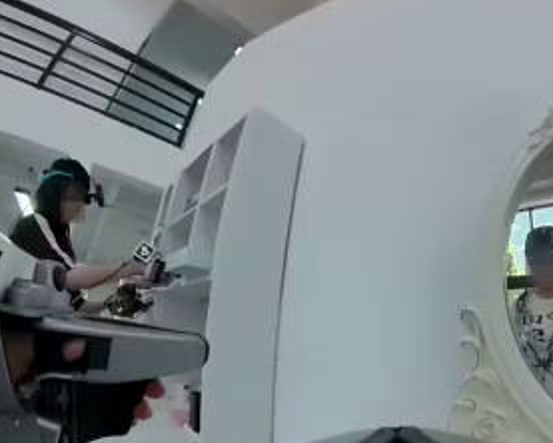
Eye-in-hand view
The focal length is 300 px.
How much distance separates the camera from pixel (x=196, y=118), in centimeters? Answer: 325.3 cm
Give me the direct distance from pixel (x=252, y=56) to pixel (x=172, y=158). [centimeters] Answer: 122.7 cm
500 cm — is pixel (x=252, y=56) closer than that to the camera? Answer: yes
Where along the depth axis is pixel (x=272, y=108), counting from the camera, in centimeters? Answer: 166.2 cm
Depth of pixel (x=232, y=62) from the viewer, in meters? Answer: 3.021 m
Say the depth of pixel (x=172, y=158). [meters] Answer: 3.131 m
